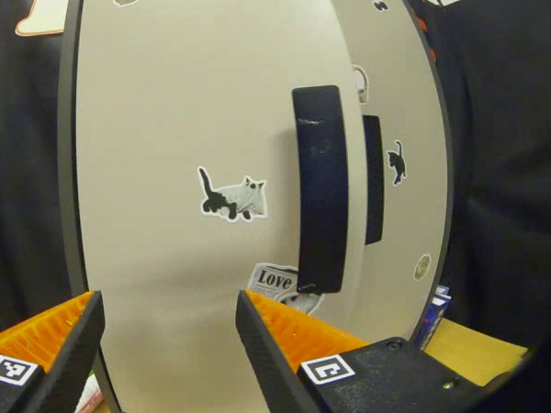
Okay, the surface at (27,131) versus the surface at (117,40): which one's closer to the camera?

The surface at (117,40)

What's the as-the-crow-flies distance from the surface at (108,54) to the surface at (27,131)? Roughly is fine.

444 millimeters

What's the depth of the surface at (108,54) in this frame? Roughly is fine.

203 millimeters

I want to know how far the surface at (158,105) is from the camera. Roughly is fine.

215 millimeters

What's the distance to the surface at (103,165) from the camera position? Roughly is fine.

220 millimeters

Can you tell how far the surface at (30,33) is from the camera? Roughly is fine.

371 millimeters

